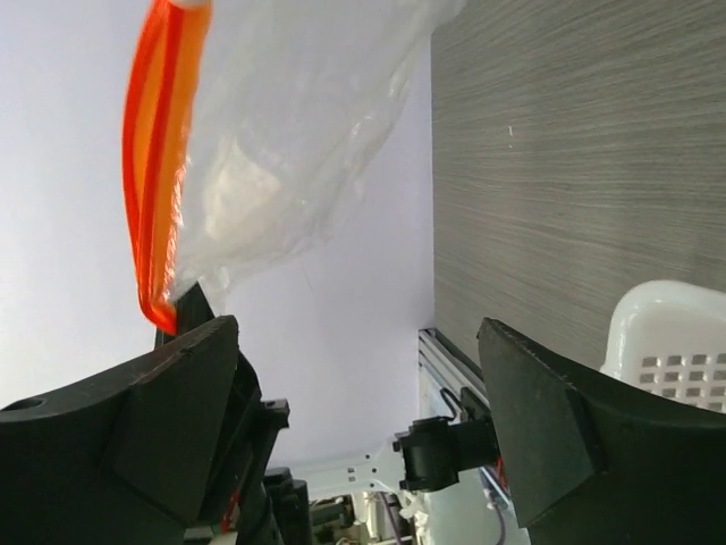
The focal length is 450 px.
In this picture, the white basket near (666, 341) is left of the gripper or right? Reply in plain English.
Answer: Going by the photo, right.
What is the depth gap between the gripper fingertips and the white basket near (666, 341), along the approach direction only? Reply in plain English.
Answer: About 0.041 m, forward only.
